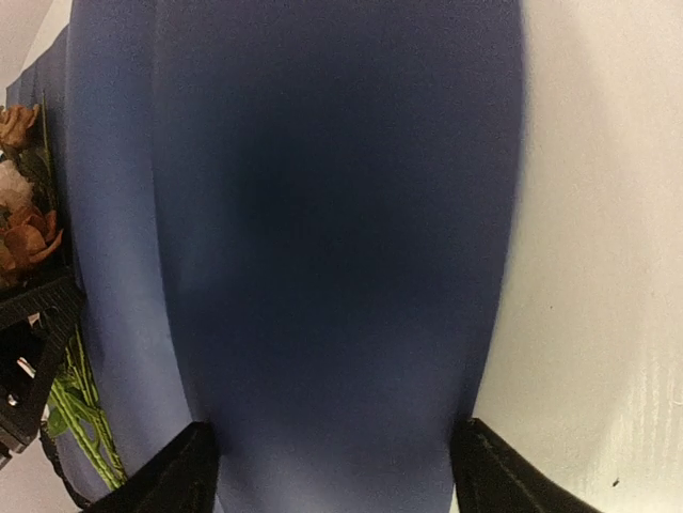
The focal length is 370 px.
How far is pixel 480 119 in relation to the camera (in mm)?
78

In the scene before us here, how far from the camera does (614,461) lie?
2.85 inches

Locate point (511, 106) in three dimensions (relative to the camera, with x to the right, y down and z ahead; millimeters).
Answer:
(41, -35, 74)

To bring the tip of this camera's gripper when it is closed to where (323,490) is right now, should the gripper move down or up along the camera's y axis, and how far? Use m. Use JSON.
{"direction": "down", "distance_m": 0.041}

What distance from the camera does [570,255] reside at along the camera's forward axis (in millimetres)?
74

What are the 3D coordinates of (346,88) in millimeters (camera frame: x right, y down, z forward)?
(3, -45, 92)

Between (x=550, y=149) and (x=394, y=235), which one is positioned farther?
(x=394, y=235)

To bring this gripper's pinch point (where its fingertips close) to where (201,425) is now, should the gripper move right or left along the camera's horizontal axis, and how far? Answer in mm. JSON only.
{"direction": "left", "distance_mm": 40}

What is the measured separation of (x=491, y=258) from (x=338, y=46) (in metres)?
0.069

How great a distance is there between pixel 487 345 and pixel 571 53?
0.247 feet

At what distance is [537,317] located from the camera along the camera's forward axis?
3.15 inches

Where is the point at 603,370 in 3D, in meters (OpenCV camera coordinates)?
(0.068, 0.029, 0.073)

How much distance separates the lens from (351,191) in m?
0.097

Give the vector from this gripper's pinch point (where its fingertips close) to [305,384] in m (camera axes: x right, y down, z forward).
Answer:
(-0.012, -0.008, 0.025)

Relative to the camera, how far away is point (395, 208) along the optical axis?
93 millimetres

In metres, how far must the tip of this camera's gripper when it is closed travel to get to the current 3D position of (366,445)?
0.023

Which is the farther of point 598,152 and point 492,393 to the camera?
point 492,393

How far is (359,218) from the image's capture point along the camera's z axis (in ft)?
0.320

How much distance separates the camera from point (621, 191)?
0.065 meters

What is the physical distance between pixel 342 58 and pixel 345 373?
9.3cm

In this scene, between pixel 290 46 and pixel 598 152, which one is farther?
pixel 290 46

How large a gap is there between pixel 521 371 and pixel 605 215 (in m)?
0.044

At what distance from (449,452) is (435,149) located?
0.085 meters

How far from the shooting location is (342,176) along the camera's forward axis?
0.098 meters

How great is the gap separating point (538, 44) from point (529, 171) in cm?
3.1
